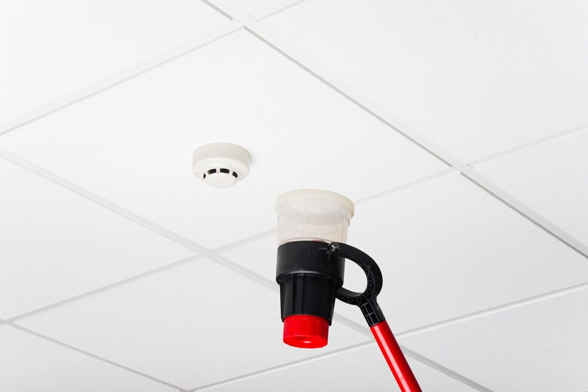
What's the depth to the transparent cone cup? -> ~6.9 feet.
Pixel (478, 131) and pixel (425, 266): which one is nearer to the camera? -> Pixel (478, 131).
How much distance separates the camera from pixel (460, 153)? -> ~8.5 feet.
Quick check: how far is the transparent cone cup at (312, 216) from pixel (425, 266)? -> ~3.2 feet.
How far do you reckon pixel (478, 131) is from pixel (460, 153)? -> ~0.3 feet.
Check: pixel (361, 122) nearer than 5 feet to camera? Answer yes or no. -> No.
